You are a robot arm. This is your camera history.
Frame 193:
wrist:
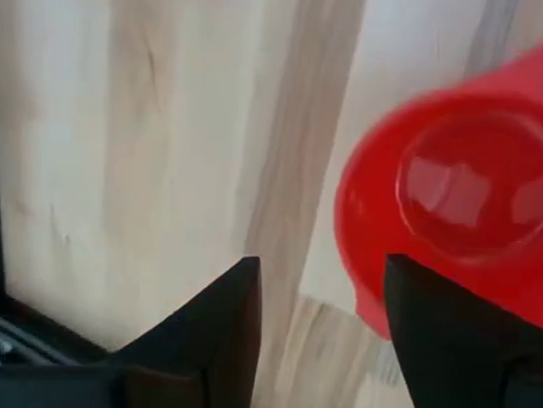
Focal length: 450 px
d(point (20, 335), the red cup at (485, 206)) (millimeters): 321
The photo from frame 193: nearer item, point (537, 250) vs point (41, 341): point (537, 250)
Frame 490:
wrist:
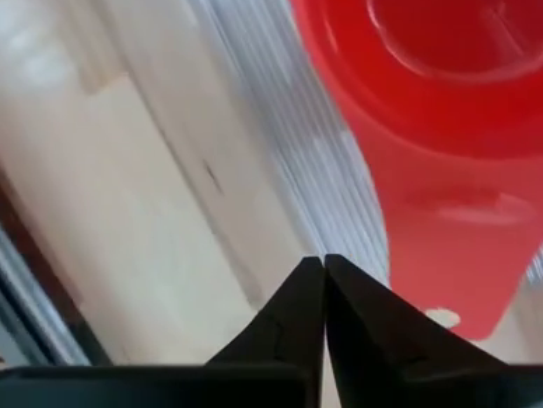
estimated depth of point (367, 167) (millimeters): 165
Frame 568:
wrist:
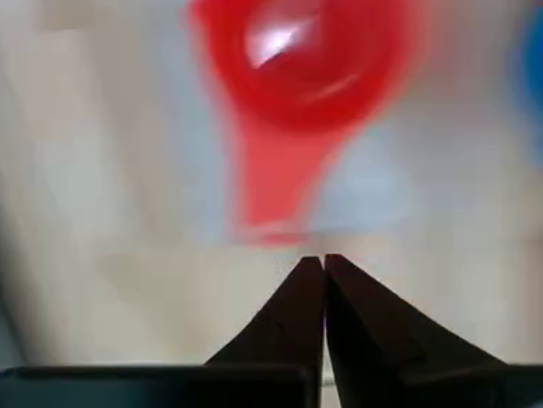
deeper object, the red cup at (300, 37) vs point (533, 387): red cup at (300, 37)
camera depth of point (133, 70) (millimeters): 248
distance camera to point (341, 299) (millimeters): 84
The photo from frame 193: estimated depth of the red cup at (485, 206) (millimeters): 175
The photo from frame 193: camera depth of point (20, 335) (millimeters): 330
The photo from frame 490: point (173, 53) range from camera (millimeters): 171
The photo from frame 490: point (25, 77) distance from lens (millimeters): 195
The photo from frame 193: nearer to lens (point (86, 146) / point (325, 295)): point (325, 295)
